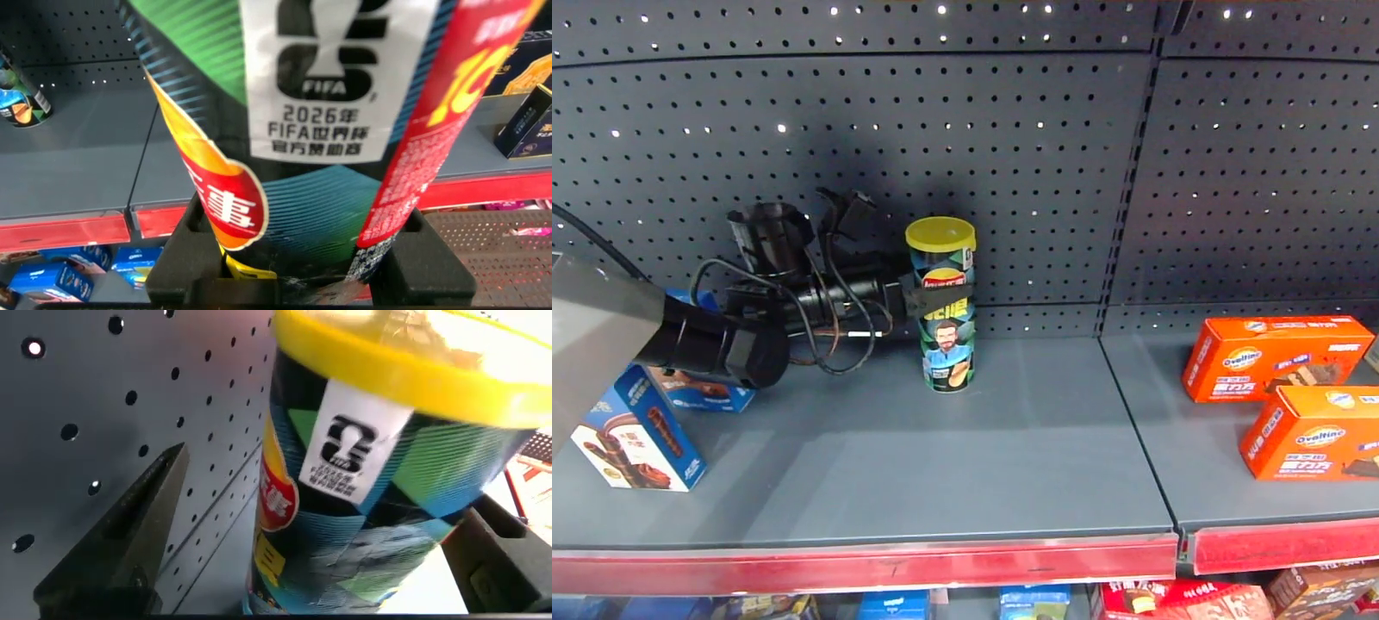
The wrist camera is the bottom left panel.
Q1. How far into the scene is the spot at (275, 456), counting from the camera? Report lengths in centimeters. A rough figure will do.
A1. I'd say 8 cm.

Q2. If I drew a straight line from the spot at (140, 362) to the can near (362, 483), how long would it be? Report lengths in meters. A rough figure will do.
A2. That's roughly 0.09 m.

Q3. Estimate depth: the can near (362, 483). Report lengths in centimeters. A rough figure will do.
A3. 6 cm or so.

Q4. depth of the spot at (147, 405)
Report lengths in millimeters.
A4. The depth is 114 mm.

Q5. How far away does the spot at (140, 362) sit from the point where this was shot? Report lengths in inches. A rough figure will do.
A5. Approximately 4 in.

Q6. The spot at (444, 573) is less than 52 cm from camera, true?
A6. yes

